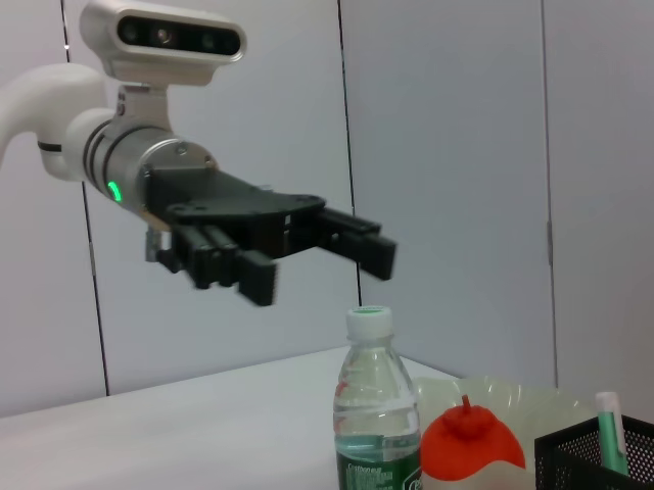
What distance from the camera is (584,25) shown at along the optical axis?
0.60 meters

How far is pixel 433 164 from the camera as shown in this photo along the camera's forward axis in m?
0.82

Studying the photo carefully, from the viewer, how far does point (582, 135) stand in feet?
2.02

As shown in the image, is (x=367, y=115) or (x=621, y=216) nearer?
(x=621, y=216)

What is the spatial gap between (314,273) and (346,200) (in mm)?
130

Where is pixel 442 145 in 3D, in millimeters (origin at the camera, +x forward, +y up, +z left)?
(803, 131, -141)

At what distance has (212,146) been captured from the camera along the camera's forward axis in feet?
2.97

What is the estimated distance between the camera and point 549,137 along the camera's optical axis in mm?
652

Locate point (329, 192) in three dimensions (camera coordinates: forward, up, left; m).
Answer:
(0.992, 0.087, 0.007)

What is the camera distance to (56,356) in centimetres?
83.4

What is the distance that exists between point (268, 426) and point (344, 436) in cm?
30.4

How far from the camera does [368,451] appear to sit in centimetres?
41.2

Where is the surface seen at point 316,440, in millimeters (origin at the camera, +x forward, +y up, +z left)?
(654, -205, 19)

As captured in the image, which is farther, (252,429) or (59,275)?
(59,275)

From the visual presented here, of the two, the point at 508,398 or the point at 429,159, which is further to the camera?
the point at 429,159

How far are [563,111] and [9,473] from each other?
0.66m

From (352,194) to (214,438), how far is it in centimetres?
47.2

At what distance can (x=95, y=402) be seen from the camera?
2.704ft

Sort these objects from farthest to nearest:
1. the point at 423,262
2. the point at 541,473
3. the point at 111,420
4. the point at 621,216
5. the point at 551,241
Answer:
1. the point at 423,262
2. the point at 111,420
3. the point at 551,241
4. the point at 621,216
5. the point at 541,473

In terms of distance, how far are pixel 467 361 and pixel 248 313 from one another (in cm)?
33.6

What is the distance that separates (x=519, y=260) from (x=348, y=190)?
0.37 metres

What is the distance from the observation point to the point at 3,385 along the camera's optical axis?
2.641ft

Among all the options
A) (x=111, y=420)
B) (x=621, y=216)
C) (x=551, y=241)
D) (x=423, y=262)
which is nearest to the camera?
(x=621, y=216)
